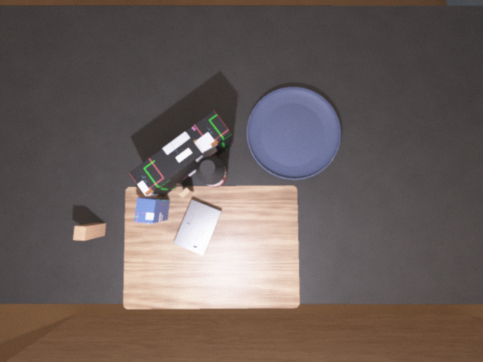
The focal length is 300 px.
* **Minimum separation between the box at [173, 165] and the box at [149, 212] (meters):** 0.006 m
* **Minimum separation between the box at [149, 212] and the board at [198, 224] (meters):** 0.038 m
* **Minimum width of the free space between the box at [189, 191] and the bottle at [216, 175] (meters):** 0.036 m
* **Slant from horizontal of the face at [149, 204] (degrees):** 0 degrees
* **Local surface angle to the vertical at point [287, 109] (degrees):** 90 degrees
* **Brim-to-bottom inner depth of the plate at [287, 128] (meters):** 0.018 m
